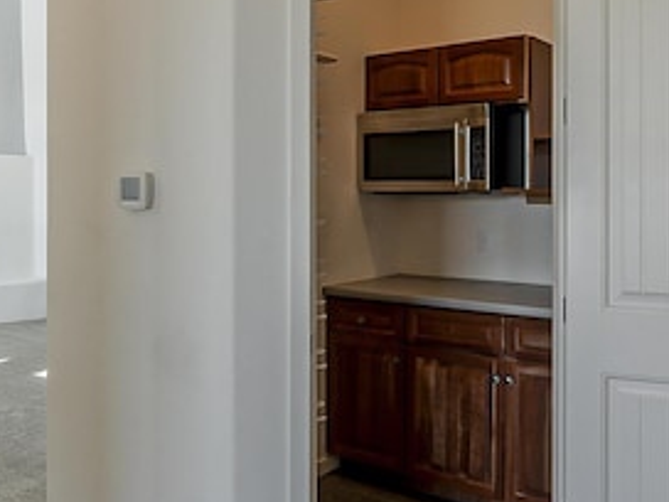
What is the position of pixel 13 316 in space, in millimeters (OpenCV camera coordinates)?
(-3158, 610, 7928)

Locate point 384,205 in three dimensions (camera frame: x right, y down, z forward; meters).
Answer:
(0.28, -0.24, 3.68)

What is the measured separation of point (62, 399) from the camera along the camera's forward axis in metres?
2.49

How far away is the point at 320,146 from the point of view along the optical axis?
3433 mm

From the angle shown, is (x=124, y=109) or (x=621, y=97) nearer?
(x=621, y=97)

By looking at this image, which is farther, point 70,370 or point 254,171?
point 70,370

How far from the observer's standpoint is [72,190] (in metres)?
2.41

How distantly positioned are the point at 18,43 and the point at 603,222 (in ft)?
26.4

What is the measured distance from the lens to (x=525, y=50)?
9.41ft

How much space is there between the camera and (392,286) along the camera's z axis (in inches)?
131

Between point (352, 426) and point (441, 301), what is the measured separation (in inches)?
30.6

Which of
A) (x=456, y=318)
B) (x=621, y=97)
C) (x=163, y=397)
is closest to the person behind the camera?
(x=621, y=97)

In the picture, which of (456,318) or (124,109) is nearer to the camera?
(124,109)

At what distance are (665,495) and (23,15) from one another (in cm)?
844

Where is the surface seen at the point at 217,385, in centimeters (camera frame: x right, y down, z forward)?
(-29, 34, 199)

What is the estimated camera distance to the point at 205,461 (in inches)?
80.7

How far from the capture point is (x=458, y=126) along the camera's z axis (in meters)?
3.01

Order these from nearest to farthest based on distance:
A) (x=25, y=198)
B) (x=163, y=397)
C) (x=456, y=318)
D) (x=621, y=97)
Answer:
(x=621, y=97), (x=163, y=397), (x=456, y=318), (x=25, y=198)

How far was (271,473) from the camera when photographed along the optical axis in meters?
1.98

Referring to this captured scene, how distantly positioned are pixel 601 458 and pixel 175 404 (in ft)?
3.89

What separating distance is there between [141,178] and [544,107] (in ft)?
5.63

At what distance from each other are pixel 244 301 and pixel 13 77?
7.54m

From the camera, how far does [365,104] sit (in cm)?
354
